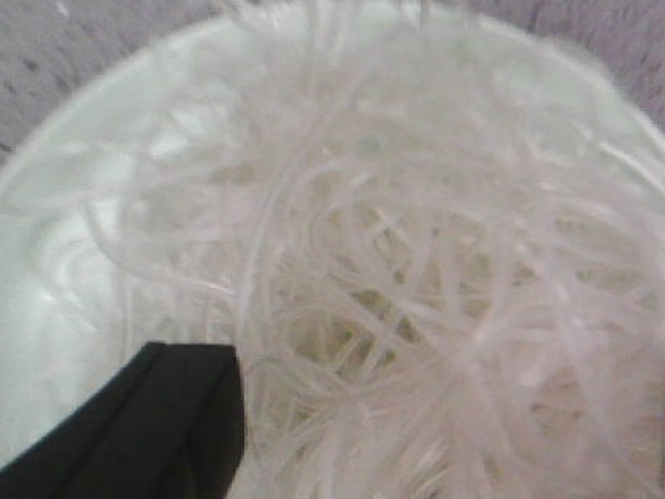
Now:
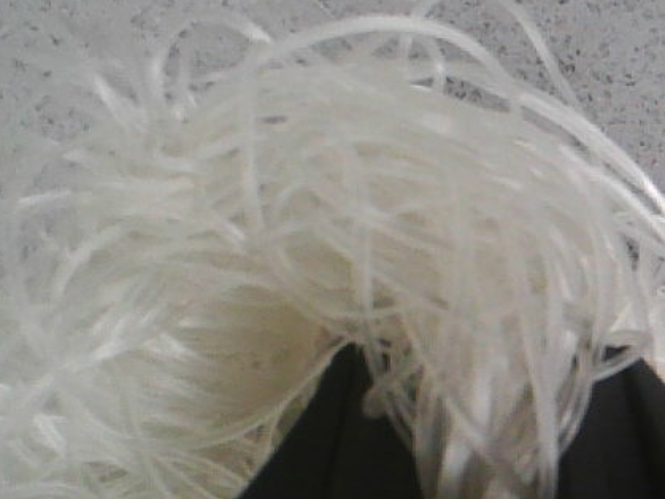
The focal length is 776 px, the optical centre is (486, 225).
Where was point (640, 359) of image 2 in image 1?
on the gripper
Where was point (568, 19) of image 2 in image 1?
out of view
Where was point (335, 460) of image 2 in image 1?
on the gripper
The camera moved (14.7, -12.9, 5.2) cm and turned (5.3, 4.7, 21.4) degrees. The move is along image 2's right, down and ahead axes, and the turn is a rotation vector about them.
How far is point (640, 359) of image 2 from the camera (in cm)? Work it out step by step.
Same point in image 1: it moves with the camera, so can't triangulate
Estimated depth ≈ 10.6 cm
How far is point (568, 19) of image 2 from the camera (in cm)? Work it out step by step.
Same point in image 1: out of view, so can't triangulate
Estimated depth ≈ 25.3 cm
